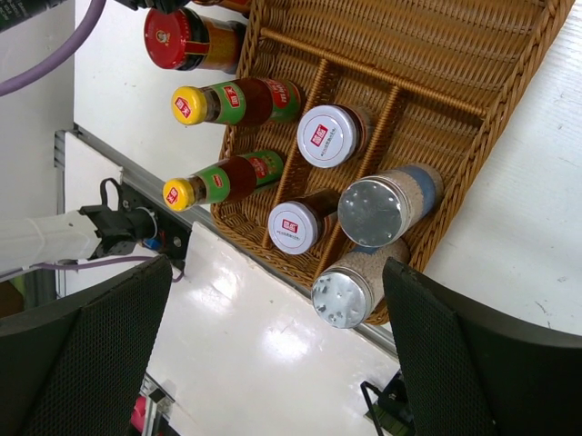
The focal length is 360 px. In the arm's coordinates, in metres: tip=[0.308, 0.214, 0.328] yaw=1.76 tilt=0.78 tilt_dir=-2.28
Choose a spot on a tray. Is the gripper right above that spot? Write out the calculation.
Tray: at (473, 154)
Spot straight below the gripper: (390, 193)
Gap right in the picture ≈ 0.047 m
Gap up in the picture ≈ 0.025 m
Picture right, in the arm's axes = (cos(yaw), sin(yaw)) = (cos(1.76), sin(1.76)) = (-0.188, 0.982)
Picture up, in the arm's axes = (-sin(yaw), cos(yaw)) = (-0.982, -0.188)
Move = gap right × picture right + gap up × picture up = 0.047 × (-0.188, 0.982) + 0.025 × (-0.982, -0.188) = (-0.033, 0.041) m
New position = tip + move = (0.308, 0.214) + (-0.033, 0.041) = (0.275, 0.255) m
Distance to move = √((-0.033)² + 0.041²) = 0.053 m
Lined up (within 0.02 m)? 0.053 ≥ 0.02, so no
